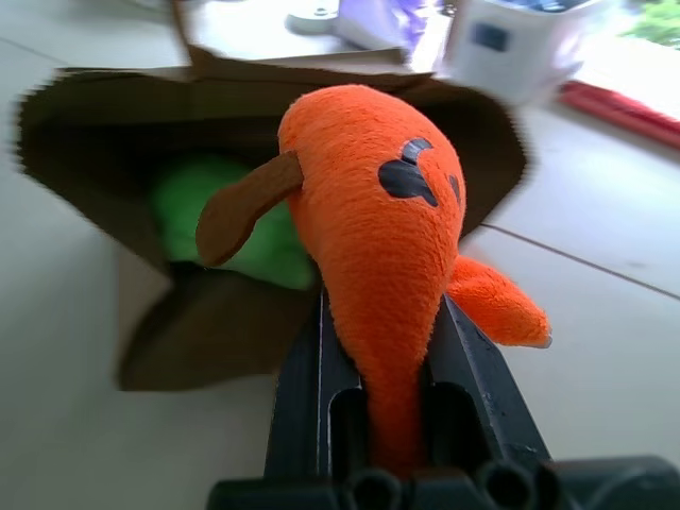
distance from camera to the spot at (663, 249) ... 0.30 m
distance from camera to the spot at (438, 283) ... 0.07 m
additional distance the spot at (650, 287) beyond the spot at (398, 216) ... 0.20 m
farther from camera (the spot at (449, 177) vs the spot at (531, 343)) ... the spot at (531, 343)
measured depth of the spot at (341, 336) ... 0.07 m
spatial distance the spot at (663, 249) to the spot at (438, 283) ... 0.32 m
